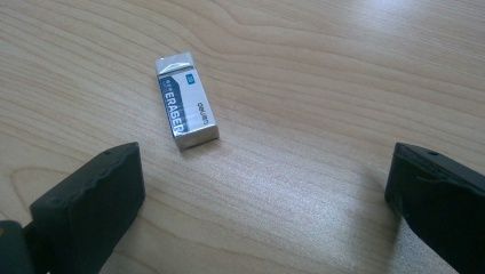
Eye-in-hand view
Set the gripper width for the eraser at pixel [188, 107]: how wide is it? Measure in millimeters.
17 millimeters.
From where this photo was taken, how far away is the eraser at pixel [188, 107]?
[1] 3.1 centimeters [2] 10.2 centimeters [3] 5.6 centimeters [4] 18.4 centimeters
2
